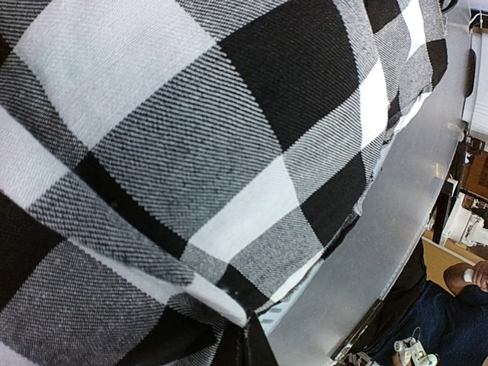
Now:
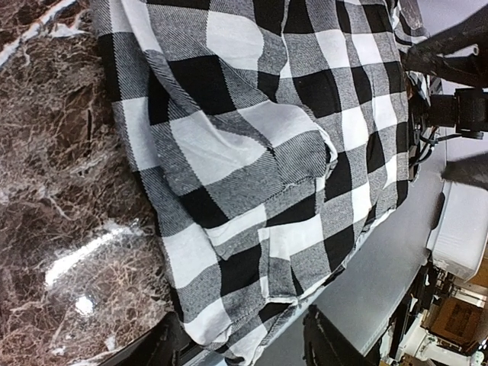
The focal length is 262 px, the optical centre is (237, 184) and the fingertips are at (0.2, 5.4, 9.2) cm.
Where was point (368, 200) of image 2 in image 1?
[385, 94]
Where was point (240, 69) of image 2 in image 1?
out of view
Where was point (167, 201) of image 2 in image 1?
out of view
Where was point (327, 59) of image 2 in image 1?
out of view
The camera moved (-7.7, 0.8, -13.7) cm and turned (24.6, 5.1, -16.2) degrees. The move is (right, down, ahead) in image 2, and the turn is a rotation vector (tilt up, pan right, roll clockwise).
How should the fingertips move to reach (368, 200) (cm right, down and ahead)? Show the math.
Match in image 1: (385, 94)
Lens distortion: too large to triangulate
Depth by eye ≈ 25.5 cm
Right of the camera ≈ 14.0 cm
Down from the camera ≈ 1.7 cm
From the fingertips = (right, down, depth) − fingertips = (14.0, 1.7, 25.5) − (0.2, 5.4, 9.2) = (13.8, -3.7, 16.3) cm
Between the fingers? no
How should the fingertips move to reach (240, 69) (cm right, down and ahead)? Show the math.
Match in image 1: out of view, so can't triangulate
Depth by eye ≈ 15.2 cm
Right of the camera ≈ 0.2 cm
Down from the camera ≈ -7.1 cm
From the fingertips = (right, down, depth) − fingertips = (0.2, -7.1, 15.2) − (0.2, 5.4, 9.2) = (0.0, -12.5, 6.0) cm
Between the fingers? no
